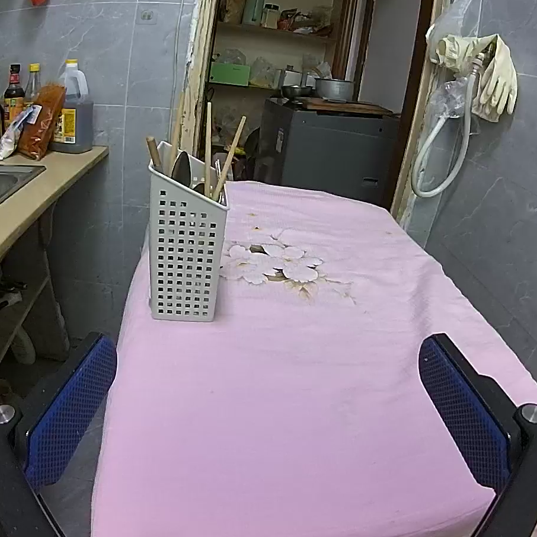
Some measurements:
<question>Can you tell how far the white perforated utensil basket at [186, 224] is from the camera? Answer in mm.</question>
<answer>around 334 millimetres</answer>
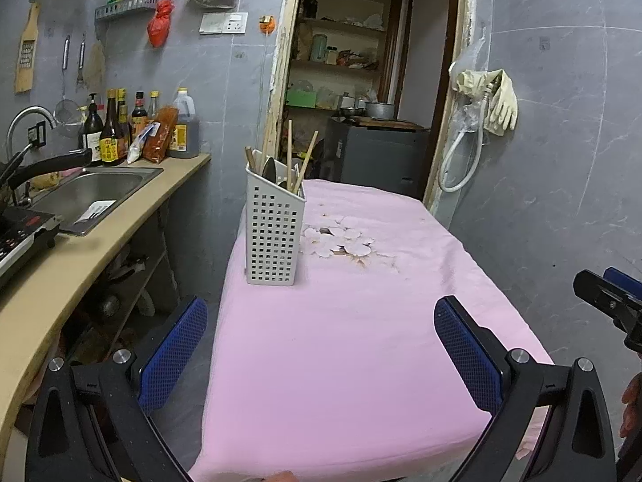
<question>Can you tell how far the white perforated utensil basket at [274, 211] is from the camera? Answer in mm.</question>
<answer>around 334 millimetres</answer>
